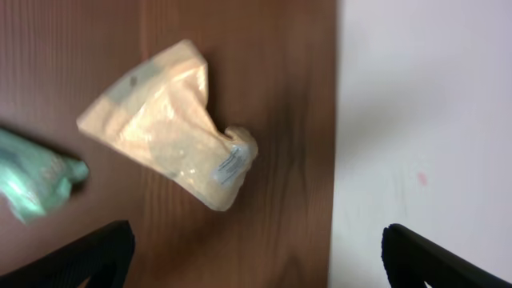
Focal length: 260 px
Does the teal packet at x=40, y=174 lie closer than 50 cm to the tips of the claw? Yes
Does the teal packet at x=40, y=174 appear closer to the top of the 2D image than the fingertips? Yes
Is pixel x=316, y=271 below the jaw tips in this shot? Yes
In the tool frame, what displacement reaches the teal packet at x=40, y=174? Left by 21.5 cm / down by 6.7 cm / forward by 14.5 cm
